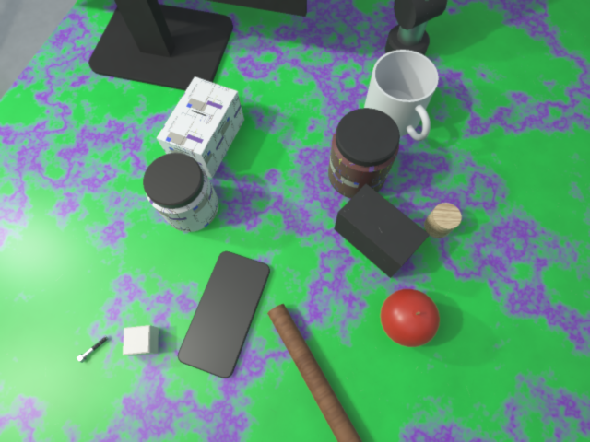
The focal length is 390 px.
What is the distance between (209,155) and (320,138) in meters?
0.18

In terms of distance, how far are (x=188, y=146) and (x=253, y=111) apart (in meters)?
0.15

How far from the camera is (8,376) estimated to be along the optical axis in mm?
505

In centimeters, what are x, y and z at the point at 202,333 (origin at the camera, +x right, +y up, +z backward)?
(-12.0, -14.7, -51.2)

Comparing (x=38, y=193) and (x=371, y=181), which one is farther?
(x=38, y=193)

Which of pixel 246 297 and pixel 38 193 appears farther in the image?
pixel 38 193

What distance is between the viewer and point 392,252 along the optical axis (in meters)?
0.48

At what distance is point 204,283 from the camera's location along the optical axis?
1.783 ft

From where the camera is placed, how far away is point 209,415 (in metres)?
0.48

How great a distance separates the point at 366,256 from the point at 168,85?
1.402 feet

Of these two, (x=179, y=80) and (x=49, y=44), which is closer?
(x=179, y=80)

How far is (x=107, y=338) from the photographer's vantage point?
1.688 feet

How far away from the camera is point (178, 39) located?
68.6 cm

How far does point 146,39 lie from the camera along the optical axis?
643mm

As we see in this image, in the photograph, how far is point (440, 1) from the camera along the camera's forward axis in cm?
57.4

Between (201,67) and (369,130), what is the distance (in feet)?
1.10

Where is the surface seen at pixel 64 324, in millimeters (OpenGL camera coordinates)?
(-309, -139, -526)
